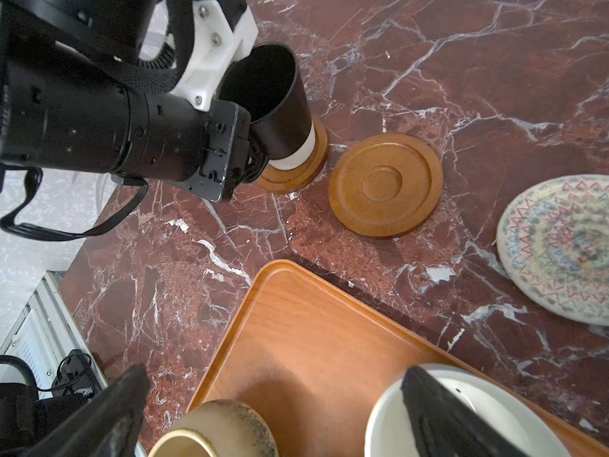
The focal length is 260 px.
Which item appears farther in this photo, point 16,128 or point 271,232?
point 271,232

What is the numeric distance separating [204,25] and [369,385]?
29.7cm

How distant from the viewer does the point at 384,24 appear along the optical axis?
35.6 cm

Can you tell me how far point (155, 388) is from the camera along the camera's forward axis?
30.8 cm

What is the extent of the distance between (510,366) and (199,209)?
1.218 ft

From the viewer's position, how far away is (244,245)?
1.074 ft

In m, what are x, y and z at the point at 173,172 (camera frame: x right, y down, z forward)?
(-0.092, -0.036, 0.169)

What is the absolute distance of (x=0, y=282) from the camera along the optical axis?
420mm

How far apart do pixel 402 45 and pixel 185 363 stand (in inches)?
17.92

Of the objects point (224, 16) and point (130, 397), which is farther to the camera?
point (224, 16)

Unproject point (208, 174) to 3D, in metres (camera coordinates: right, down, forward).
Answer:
(-0.072, -0.037, 0.182)

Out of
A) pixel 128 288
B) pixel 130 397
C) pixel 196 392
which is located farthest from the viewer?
pixel 128 288

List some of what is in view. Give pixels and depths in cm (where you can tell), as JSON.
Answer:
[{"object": "black cup", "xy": [271, 95]}, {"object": "cream woven coaster", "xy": [576, 248], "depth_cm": 22.0}, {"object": "brown wooden coaster", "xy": [294, 174], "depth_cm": 32.1}]

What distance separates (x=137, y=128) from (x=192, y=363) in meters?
0.271

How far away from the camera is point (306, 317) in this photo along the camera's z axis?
0.888ft

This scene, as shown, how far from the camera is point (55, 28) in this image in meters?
0.087

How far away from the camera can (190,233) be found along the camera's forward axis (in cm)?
36.6

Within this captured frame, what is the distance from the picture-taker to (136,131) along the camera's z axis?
5.26 inches
